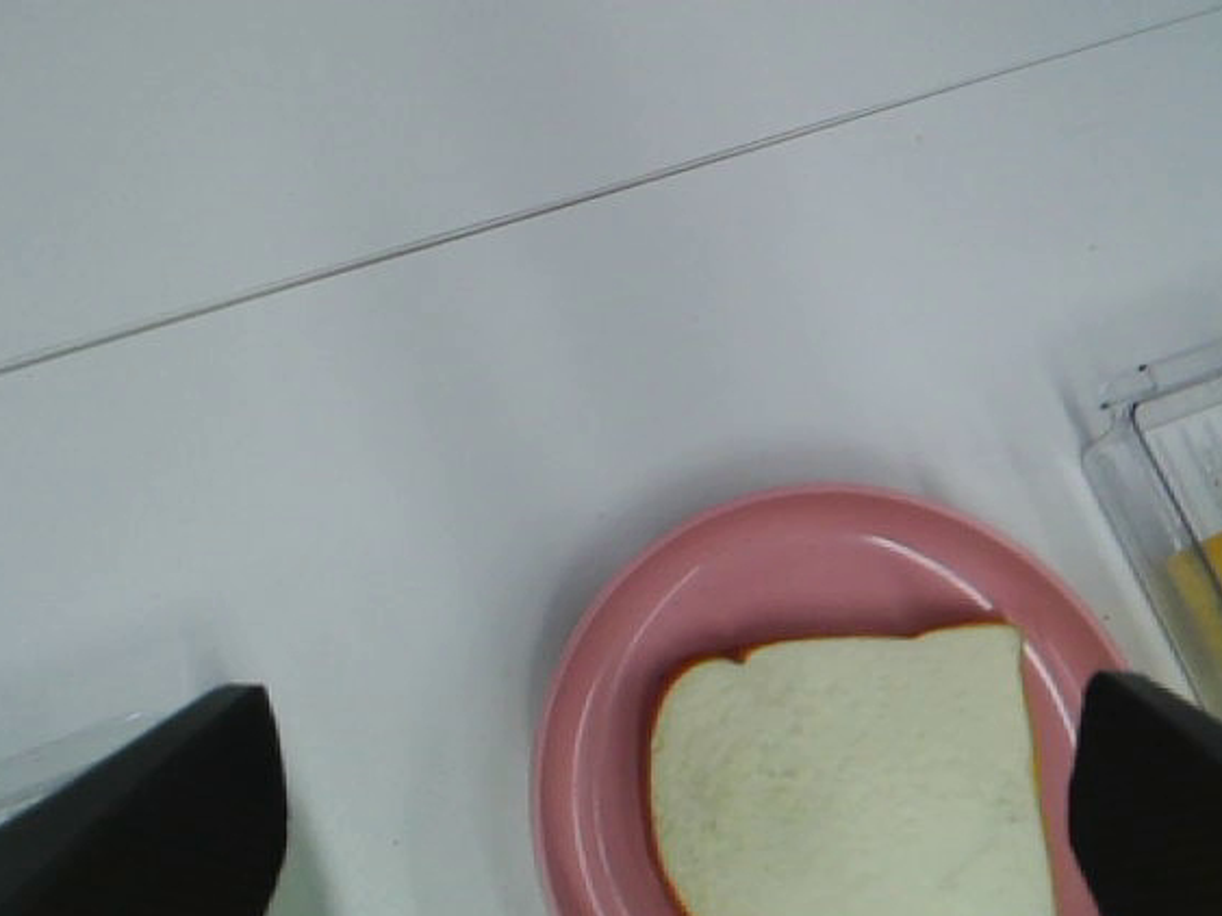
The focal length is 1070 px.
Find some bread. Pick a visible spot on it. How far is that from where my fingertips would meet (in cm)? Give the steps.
Where the fingertips would meet: pixel (676, 755), depth ~ 12.1 cm
Bread: pixel (843, 791), depth ~ 34.8 cm
Ahead = object depth - fingertip depth = 34.8 - 12.1 = 22.7 cm
Right of the fingertips ~ 5.4 cm
Down from the fingertips ~ 7.1 cm
Total distance = sqrt(ahead**2 + right**2 + down**2) = sqrt(22.7**2 + 5.4**2 + 7.1**2) = 24.4 cm
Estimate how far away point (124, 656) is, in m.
0.366
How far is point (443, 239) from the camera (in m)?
0.414
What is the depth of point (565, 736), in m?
0.355
